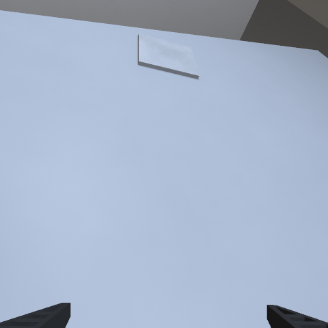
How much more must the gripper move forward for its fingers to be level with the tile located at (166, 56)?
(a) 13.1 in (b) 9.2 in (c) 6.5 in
(b) 9.2 in
